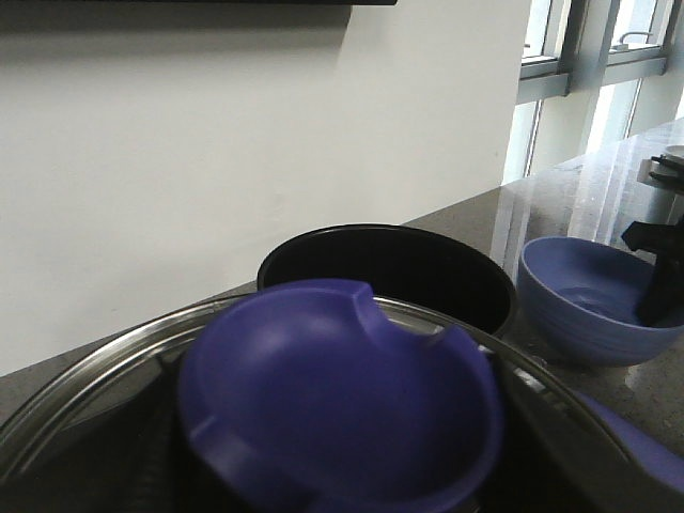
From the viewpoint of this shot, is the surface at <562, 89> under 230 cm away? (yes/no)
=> Yes
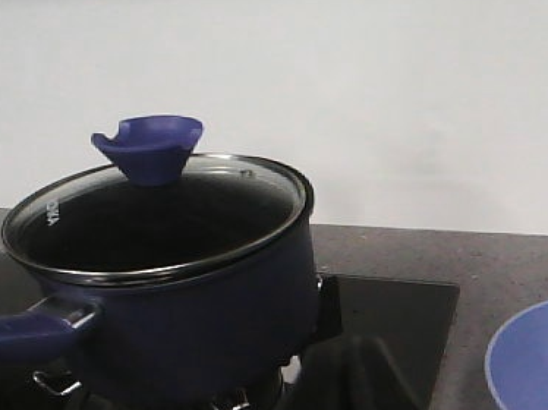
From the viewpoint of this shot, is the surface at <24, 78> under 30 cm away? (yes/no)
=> No
